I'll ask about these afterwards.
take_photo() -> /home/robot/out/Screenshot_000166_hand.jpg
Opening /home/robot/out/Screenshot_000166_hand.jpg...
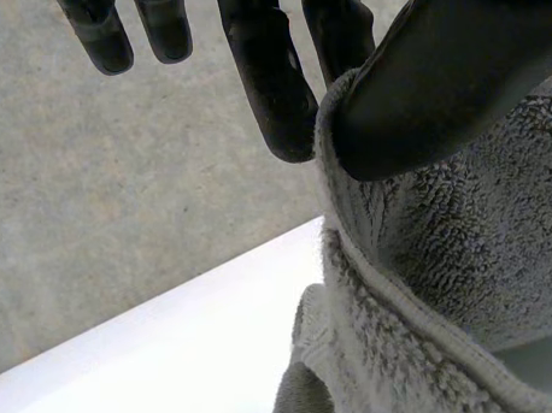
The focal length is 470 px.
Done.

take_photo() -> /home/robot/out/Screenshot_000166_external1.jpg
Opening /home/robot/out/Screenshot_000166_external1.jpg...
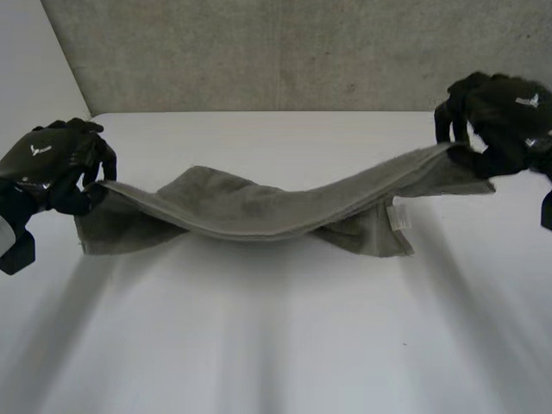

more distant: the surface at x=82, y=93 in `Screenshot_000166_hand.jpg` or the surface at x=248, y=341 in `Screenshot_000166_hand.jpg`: The surface at x=82, y=93 in `Screenshot_000166_hand.jpg`
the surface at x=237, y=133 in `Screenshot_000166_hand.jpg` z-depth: 717mm
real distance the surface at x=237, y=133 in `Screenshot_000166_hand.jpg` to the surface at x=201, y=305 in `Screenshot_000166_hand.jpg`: 258mm
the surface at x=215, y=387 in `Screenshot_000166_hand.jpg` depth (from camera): 432mm
